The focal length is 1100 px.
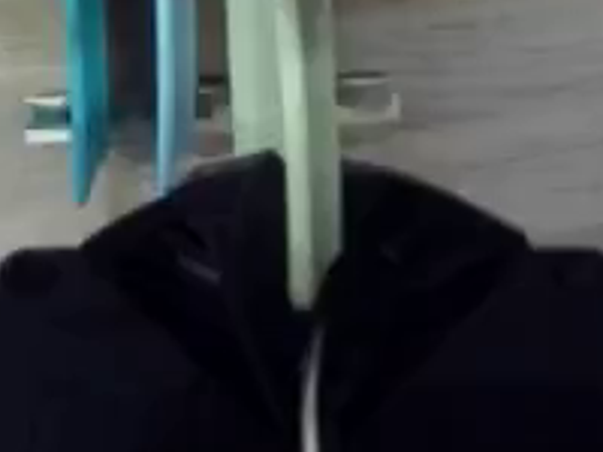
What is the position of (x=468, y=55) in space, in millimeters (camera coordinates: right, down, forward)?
(59, -60, 383)

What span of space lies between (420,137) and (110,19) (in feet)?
0.377

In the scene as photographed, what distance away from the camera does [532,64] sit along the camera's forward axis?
384mm

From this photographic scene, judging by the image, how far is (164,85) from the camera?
10.56 inches

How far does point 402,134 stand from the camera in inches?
15.16

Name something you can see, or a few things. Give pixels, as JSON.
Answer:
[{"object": "pale yellow plate", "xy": [257, 28]}]

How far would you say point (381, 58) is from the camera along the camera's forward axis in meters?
0.382

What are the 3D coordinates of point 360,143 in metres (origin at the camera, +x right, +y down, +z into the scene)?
(0.021, -0.029, 0.385)

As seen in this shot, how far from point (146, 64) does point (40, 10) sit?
43 millimetres

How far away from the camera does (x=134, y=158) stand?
38.2 cm

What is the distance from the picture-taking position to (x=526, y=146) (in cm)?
38.7

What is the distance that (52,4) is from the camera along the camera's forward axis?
0.376 m

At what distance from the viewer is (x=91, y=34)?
281 millimetres
